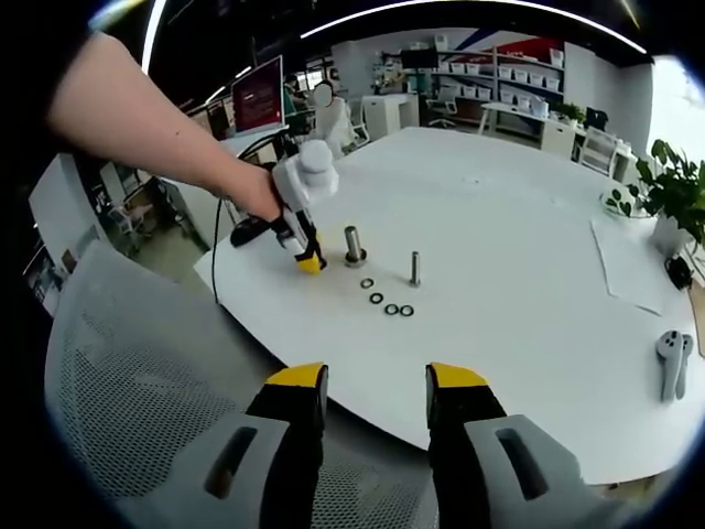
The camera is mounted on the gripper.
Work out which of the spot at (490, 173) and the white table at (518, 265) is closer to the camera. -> The white table at (518, 265) is nearer.
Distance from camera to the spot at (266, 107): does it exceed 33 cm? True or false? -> true
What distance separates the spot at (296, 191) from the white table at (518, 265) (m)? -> roughly 0.356 m
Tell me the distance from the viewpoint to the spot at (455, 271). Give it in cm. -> 34.5 cm or so.
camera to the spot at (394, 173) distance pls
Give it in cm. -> 63.6 cm.
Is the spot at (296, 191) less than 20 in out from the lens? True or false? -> true
